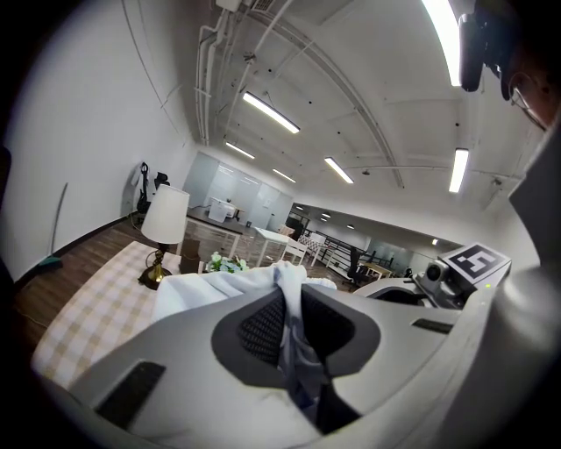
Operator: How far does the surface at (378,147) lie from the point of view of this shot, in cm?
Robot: 243.9 centimeters
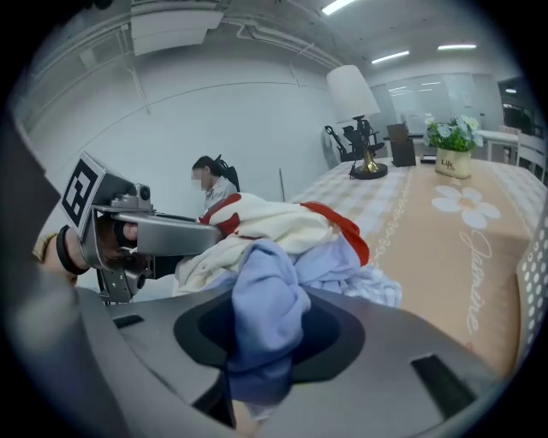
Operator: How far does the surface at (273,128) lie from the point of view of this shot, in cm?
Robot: 167.4 centimeters
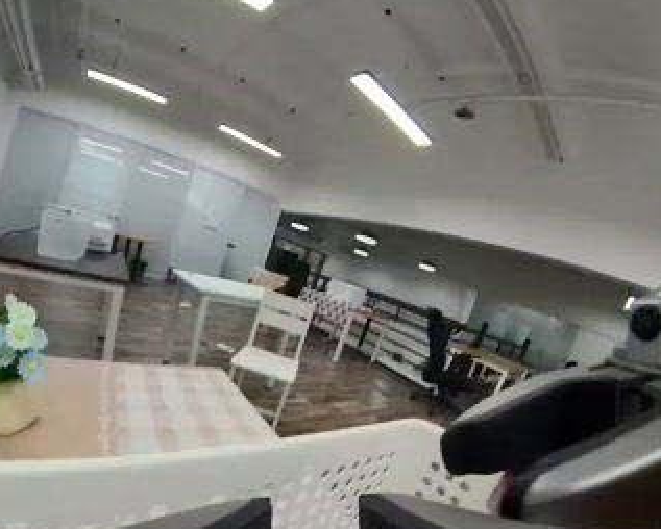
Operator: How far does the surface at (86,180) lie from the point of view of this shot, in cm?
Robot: 438.7 centimeters
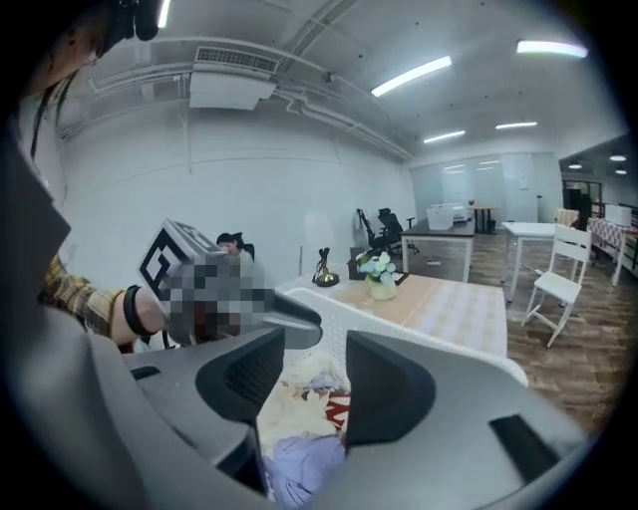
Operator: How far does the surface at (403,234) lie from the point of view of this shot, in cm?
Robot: 163.2 centimeters
